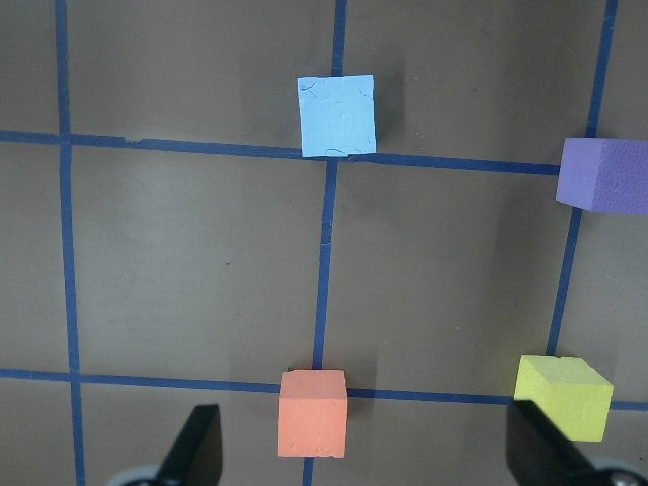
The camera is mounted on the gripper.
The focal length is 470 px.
The physical width of the resting blue block located at x=336, y=105 comes out to 57 mm.
From the viewpoint of this photo, the resting blue block located at x=336, y=105 is 369 mm away.
